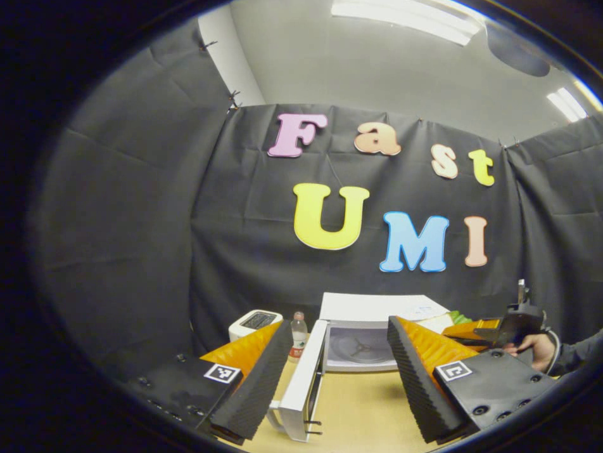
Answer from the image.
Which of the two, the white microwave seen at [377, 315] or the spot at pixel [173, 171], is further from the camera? spot at pixel [173, 171]
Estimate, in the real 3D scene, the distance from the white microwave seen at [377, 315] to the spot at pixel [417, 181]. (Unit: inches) 32.0
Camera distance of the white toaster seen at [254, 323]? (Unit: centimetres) 59.2
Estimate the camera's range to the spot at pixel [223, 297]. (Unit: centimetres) 87.5
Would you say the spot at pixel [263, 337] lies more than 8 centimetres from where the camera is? yes
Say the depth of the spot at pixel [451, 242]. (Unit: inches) 32.7
